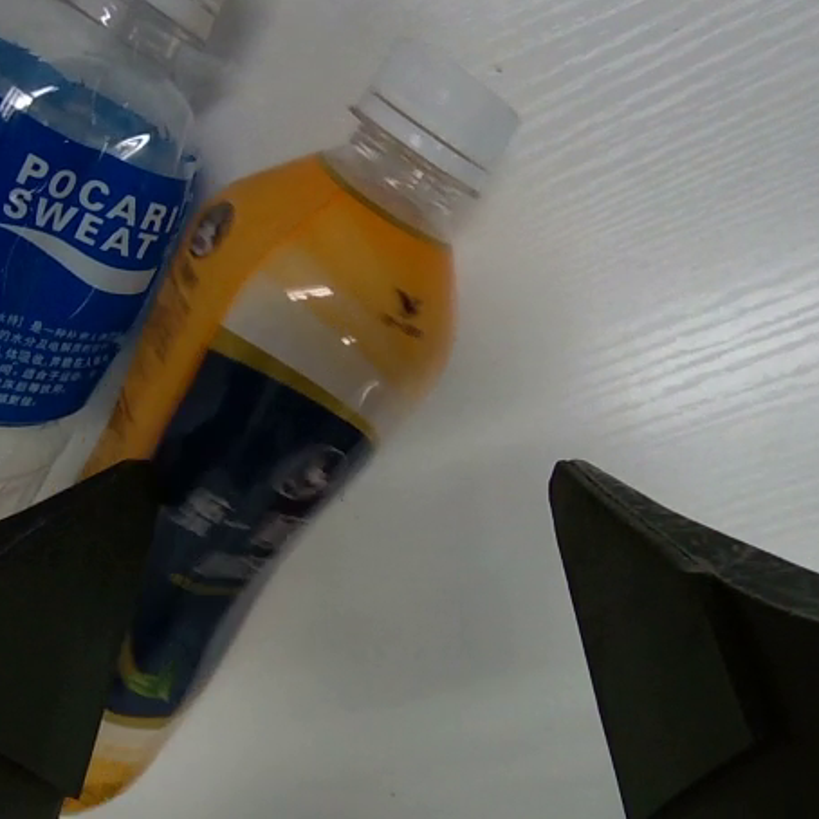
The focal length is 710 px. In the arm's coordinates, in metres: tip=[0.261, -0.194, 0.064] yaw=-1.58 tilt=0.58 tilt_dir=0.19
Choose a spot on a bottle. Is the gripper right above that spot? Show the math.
Bottle: pixel (2, 237)
Where the gripper would land: (353, 465)
Offset right in the picture: about -0.067 m
Offset up in the picture: about 0.049 m
Picture right, in the arm's axes = (cos(yaw), sin(yaw)) = (cos(-1.58), sin(-1.58)) = (-0.009, -1.000)
Picture up, in the arm's axes = (-sin(yaw), cos(yaw)) = (1.000, -0.009)
Move = offset right * picture right + offset up * picture up = -0.067 * (-0.009, -1.000) + 0.049 * (1.000, -0.009) = (0.050, 0.067) m
Target = tip + move = (0.261, -0.194) + (0.050, 0.067) = (0.311, -0.127) m
Length of the move = sqrt(0.050^2 + 0.067^2) = 0.084 m
Lined up (within 0.02 m)? 0.084 >= 0.02, so no
